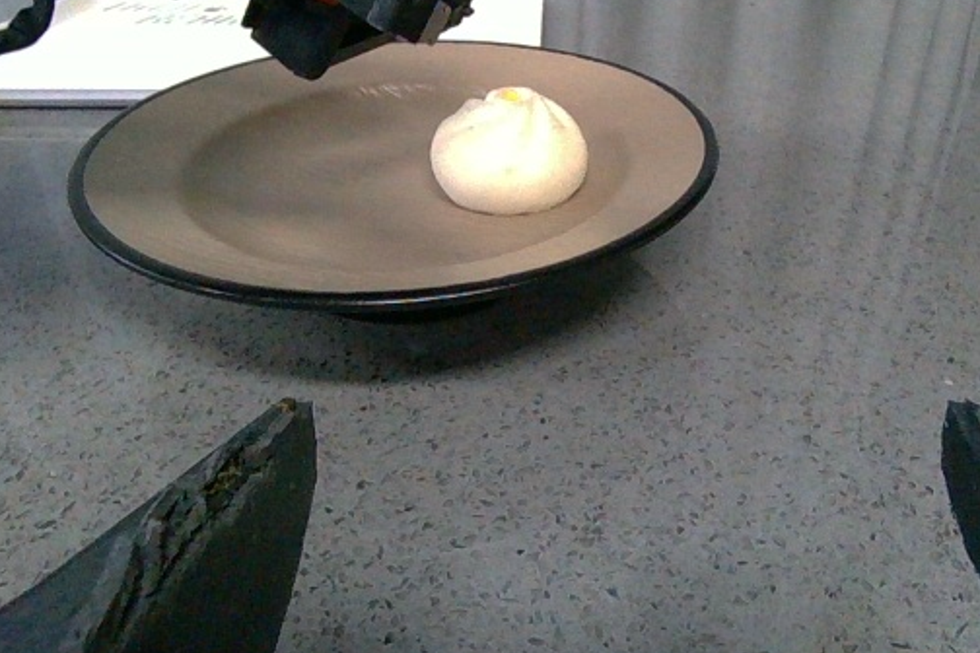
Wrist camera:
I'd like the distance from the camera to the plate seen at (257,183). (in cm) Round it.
The plate seen at (257,183) sits about 29cm away.
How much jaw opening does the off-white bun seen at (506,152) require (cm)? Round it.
It's about 6cm across.
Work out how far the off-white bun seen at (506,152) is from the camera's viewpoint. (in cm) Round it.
Looks like 27cm.
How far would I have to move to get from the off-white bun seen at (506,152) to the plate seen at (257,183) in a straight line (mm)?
About 100mm, straight-line.
